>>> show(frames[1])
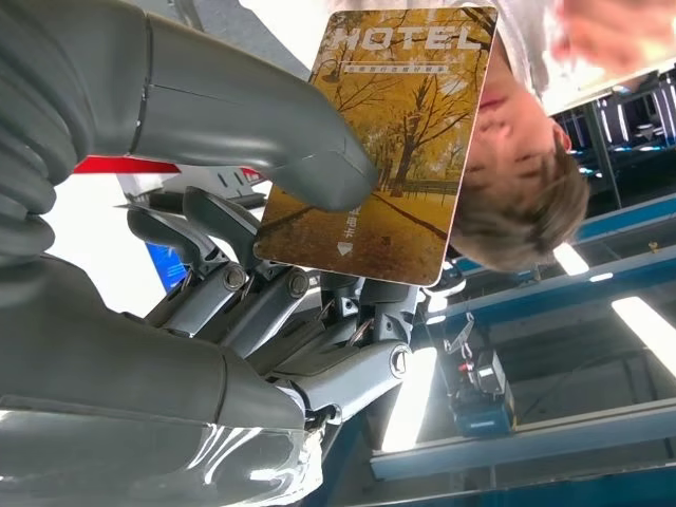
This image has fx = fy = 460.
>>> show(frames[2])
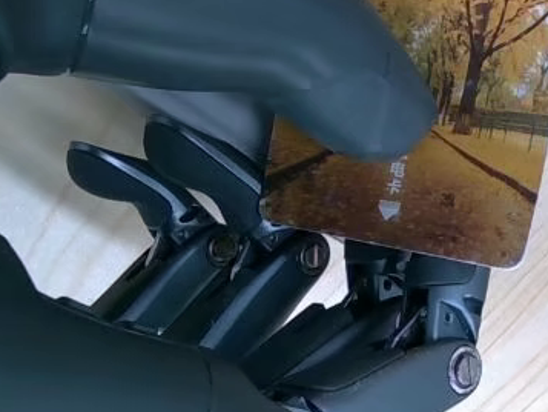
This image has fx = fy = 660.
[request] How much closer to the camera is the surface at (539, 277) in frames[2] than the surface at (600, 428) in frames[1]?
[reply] 177 cm
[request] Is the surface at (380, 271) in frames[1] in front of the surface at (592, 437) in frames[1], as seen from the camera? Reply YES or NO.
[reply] YES
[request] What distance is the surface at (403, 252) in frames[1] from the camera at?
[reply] Roughly 13 cm
